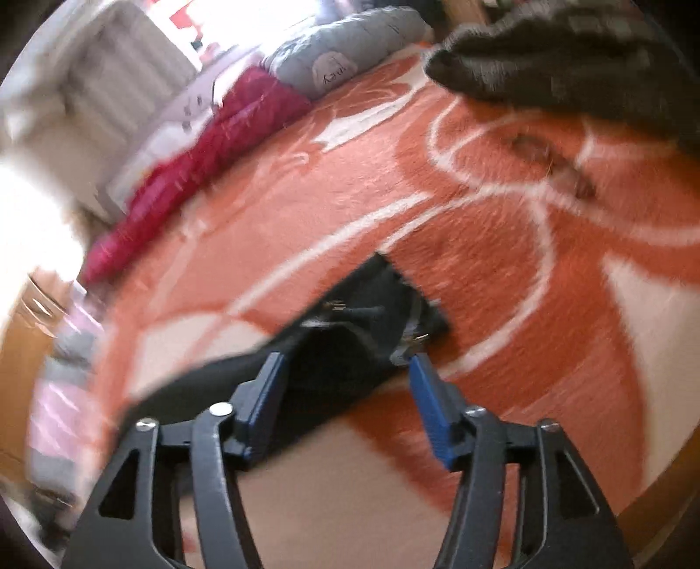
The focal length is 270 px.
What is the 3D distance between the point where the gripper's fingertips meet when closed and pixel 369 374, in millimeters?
74

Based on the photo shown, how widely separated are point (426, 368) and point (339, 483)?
131 mm

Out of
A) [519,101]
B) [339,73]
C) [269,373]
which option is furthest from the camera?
[339,73]

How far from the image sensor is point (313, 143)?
1.745 feet

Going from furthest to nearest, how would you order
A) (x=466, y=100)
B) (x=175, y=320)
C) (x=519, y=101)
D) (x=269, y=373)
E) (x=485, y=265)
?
(x=175, y=320)
(x=466, y=100)
(x=519, y=101)
(x=485, y=265)
(x=269, y=373)

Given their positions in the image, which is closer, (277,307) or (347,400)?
(347,400)

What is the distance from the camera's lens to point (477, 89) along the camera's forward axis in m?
0.305

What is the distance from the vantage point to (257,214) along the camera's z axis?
471 mm

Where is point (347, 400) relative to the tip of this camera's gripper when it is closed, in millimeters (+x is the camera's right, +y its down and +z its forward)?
(-1, 49, 67)

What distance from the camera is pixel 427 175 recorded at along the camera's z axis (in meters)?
0.292

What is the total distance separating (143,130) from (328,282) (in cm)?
176.0

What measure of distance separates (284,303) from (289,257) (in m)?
0.073

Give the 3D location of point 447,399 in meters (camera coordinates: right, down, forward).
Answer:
(0.035, 0.038, 0.084)

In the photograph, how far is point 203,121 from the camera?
1.225 meters

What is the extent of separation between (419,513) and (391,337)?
13.3 centimetres

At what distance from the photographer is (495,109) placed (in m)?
0.295

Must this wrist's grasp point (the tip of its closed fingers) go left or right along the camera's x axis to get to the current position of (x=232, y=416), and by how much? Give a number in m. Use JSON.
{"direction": "left", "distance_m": 0.038}

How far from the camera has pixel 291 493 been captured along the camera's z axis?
0.173 m

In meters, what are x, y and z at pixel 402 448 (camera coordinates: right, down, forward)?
(0.038, 0.109, 0.160)

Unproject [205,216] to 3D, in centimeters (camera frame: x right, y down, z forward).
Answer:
(-38.2, -19.7, 64.1)

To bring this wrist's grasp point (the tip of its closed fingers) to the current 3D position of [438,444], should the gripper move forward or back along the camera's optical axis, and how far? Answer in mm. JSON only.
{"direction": "back", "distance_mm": 55}

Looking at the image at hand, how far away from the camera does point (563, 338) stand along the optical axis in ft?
0.452

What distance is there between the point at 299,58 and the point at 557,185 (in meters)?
0.917

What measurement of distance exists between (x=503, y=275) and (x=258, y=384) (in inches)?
7.29

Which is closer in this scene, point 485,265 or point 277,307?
point 485,265

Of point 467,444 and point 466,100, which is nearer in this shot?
point 467,444

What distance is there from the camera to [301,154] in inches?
20.85
